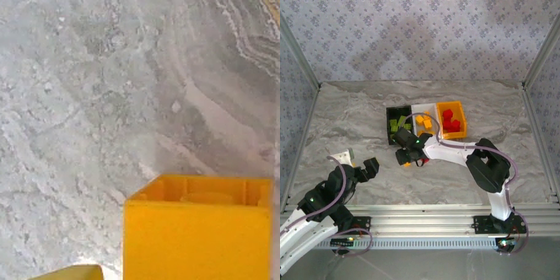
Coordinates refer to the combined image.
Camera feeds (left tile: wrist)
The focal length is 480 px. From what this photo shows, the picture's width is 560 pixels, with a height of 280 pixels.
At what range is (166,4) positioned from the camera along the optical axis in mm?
130

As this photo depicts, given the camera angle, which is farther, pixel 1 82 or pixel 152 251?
pixel 1 82

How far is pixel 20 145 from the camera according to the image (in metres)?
0.147

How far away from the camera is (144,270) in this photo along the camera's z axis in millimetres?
107

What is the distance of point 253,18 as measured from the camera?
0.124 metres

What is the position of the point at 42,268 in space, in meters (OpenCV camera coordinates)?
(-0.027, 0.037, 0.149)

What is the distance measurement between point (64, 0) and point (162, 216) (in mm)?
71

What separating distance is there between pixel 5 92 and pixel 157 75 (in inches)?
1.79

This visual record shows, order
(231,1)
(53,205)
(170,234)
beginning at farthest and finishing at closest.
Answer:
(53,205), (231,1), (170,234)

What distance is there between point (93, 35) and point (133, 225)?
0.058m

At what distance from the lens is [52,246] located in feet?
0.484

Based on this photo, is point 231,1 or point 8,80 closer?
point 231,1

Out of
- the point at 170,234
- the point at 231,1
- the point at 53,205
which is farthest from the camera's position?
the point at 53,205

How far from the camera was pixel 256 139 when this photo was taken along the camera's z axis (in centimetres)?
12.7

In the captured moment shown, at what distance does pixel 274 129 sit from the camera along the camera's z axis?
0.412 feet

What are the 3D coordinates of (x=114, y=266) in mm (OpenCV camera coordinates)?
(-7, 36, 143)

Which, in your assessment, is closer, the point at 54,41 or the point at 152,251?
the point at 152,251

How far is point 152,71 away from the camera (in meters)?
0.134

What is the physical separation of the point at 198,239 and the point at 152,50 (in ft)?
0.183

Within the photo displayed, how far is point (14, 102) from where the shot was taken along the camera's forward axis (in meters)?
0.146

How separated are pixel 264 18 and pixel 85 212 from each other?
7.4 cm

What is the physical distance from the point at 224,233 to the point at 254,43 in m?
0.053

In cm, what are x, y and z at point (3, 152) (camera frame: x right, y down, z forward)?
(-3.9, 0.3, 14.9)
